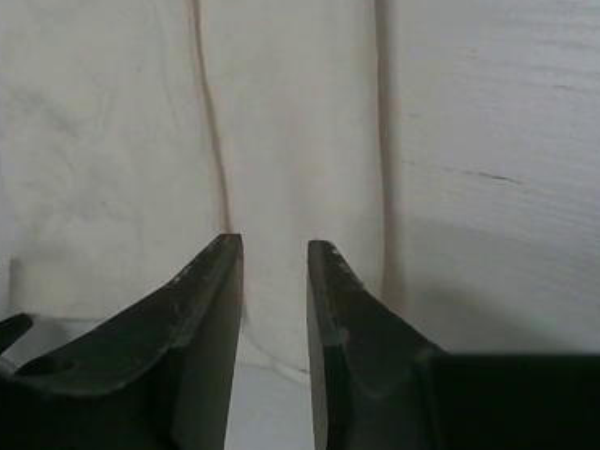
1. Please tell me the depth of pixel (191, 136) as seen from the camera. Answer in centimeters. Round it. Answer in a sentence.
The estimated depth of pixel (191, 136) from the camera is 24cm.
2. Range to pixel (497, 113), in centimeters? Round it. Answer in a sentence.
The camera is separated from pixel (497, 113) by 17cm.
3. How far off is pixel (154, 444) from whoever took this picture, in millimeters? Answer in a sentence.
The depth of pixel (154, 444) is 76mm.
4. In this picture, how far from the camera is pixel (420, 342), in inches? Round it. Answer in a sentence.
From where the picture was taken, pixel (420, 342) is about 3in away.
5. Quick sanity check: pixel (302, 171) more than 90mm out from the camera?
yep
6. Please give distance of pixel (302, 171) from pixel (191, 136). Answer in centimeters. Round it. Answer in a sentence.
In the real scene, pixel (302, 171) and pixel (191, 136) are separated by 5cm, point to point.
